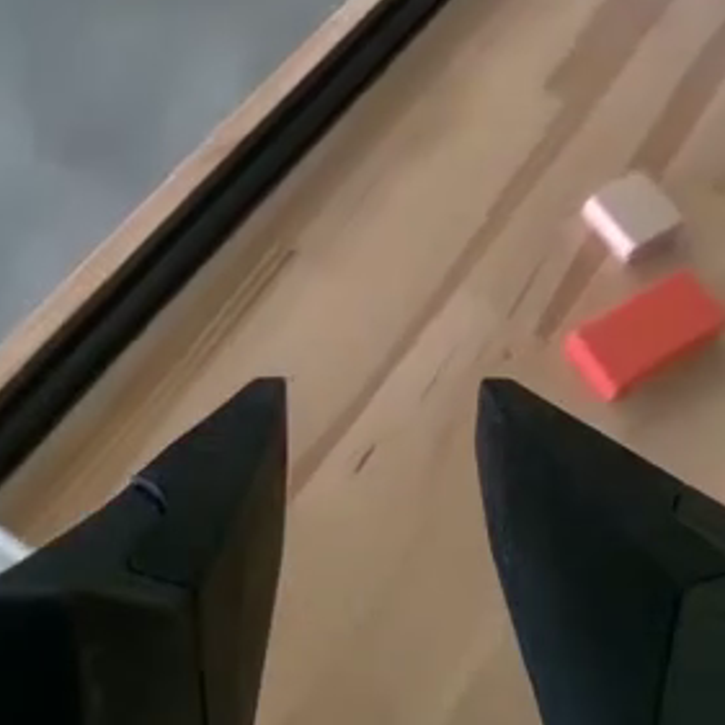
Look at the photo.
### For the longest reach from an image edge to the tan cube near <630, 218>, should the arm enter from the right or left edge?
left

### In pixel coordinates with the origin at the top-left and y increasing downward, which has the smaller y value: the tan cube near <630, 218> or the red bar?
the tan cube

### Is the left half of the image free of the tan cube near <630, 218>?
yes

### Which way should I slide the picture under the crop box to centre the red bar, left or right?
left

